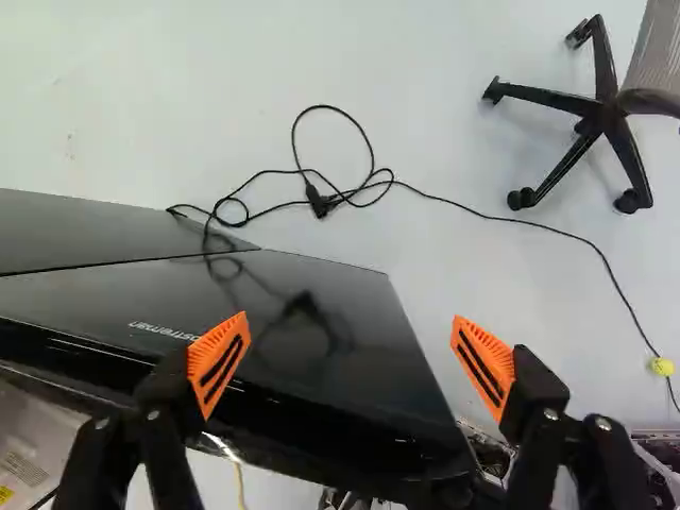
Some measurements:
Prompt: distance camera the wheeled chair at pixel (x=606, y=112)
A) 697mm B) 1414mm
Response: A)

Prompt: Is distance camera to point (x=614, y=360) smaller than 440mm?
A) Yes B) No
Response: B)

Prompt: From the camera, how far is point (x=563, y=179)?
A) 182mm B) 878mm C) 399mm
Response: B)

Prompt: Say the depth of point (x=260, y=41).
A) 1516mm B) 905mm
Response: B)

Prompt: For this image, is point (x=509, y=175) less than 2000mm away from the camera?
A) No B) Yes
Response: B)

